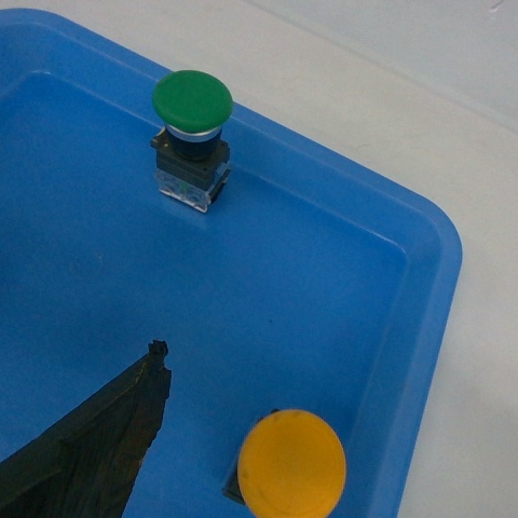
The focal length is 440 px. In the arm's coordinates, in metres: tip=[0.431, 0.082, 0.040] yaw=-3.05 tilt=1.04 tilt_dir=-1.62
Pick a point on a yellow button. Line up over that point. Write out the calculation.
Yellow button: pixel (290, 465)
Where the gripper would land: (293, 417)
Gap right in the image ≈ 0.001 m
Gap up in the image ≈ -0.015 m
Image right, in the arm's axes = (cos(yaw), sin(yaw)) = (cos(-3.05), sin(-3.05)) = (-0.996, -0.091)
Image up, in the arm's axes = (-sin(yaw), cos(yaw)) = (0.091, -0.996)
Move = gap right × image right + gap up × image up = 0.001 × (-0.996, -0.091) + (-0.015) × (0.091, -0.996) = (-0.002, 0.015) m
Target = tip + move = (0.431, 0.082) + (-0.002, 0.015) = (0.429, 0.097) m
Distance to move = √((-0.002)² + 0.015²) = 0.015 m
Lined up to begin with (within 0.02 m)? 0.015 < 0.02, so yes
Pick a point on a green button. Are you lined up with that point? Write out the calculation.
Green button: pixel (192, 101)
Where the gripper would land: (293, 417)
Gap right in the image ≈ -0.054 m
Gap up in the image ≈ 0.141 m
Image right, in the arm's axes = (cos(yaw), sin(yaw)) = (cos(-3.05), sin(-3.05)) = (-0.996, -0.091)
Image up, in the arm's axes = (-sin(yaw), cos(yaw)) = (0.091, -0.996)
Move = gap right × image right + gap up × image up = -0.054 × (-0.996, -0.091) + 0.141 × (0.091, -0.996) = (0.067, -0.136) m
Target = tip + move = (0.431, 0.082) + (0.067, -0.136) = (0.498, -0.054) m
Distance to move = √(0.067² + (-0.136)²) = 0.152 m
Lined up (within 0.02 m)? 0.152 ≥ 0.02, so no
